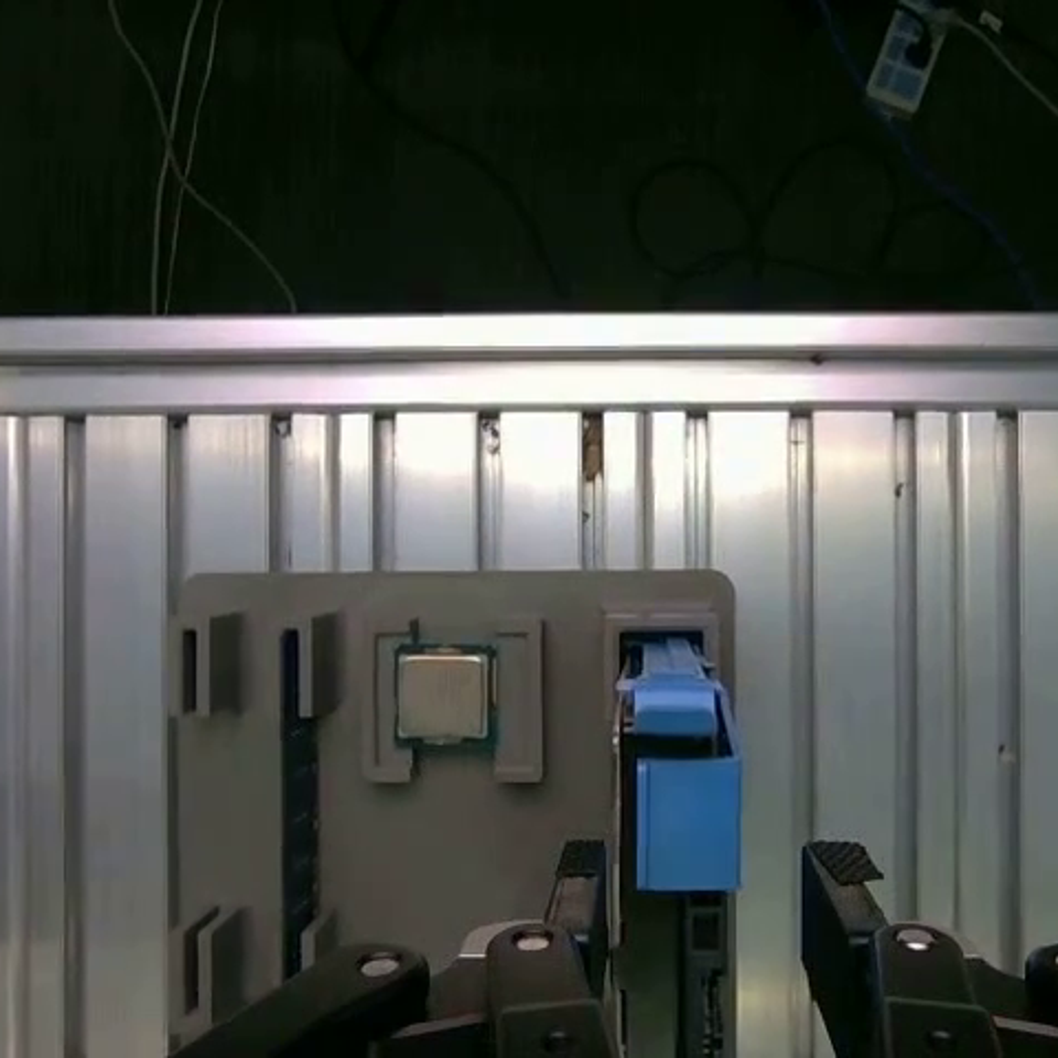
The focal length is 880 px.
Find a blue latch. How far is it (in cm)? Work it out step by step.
Pixel: (682, 715)
Endpoints: (636, 770), (739, 761)
Apparent span = √((739 - 636)² + (770 - 761)²) = 103 px
Real span ≈ 2.1 cm
Distance = focal length · real span / apparent span = 880 · 2.1 / 103 = 17.9 cm
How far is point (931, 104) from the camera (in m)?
1.17
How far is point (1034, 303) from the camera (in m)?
1.17
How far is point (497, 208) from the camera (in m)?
1.17
